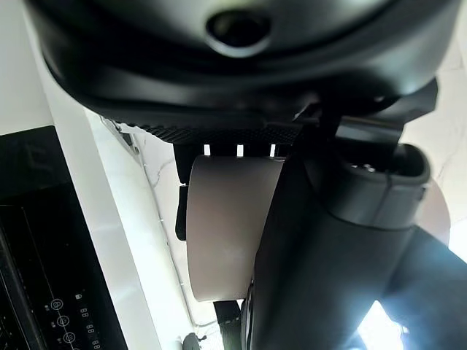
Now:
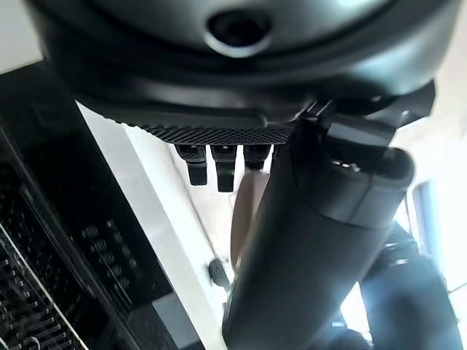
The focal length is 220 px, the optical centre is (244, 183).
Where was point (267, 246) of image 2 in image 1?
on the gripper
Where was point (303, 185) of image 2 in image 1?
on the gripper
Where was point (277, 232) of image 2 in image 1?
on the gripper
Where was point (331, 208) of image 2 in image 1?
on the gripper
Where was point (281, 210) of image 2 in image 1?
on the gripper
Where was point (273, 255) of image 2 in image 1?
on the gripper
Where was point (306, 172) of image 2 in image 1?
on the gripper
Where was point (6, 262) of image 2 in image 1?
out of view
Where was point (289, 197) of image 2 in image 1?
on the gripper
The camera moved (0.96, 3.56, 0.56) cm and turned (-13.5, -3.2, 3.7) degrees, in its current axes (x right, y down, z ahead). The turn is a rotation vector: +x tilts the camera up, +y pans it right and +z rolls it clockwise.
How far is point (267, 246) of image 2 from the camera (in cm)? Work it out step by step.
Same point in image 1: it moves with the camera, so can't triangulate
Depth by eye ≈ 7.5 cm
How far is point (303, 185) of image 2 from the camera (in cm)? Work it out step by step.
Same point in image 1: it moves with the camera, so can't triangulate
Depth by eye ≈ 6.1 cm
